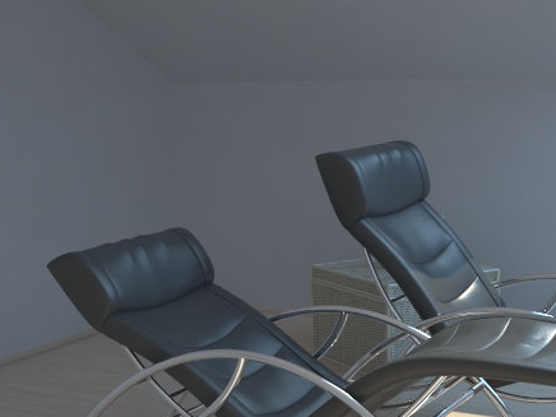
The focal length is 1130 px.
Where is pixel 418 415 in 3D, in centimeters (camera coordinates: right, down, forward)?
(65, 95, 518)

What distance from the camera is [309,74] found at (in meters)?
7.01

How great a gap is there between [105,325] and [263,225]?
338 centimetres

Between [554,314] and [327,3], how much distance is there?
2200 millimetres

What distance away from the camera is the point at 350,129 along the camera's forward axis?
7008 mm

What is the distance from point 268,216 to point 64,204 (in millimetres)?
1387

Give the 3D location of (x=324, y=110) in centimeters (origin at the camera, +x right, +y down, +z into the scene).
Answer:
(29, -61, 708)

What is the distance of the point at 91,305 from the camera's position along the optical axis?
13.4ft

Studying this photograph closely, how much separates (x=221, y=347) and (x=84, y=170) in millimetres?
2838

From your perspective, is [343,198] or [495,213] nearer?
[343,198]

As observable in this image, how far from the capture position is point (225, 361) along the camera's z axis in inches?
165

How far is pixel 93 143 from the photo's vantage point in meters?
6.90

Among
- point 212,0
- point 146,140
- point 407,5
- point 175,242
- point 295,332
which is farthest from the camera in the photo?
point 146,140

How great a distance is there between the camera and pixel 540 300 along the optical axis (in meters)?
6.54

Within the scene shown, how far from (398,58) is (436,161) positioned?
669mm

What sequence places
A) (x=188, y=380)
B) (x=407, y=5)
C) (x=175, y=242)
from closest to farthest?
(x=188, y=380) < (x=175, y=242) < (x=407, y=5)

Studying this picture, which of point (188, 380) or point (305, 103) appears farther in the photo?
point (305, 103)

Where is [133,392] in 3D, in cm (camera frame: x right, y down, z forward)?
(-73, 93, 568)

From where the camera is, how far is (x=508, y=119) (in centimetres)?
650

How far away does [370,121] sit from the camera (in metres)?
6.93

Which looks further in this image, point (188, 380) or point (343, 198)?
point (343, 198)

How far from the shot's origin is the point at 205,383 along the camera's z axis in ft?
12.9

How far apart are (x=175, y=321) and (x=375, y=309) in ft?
5.67
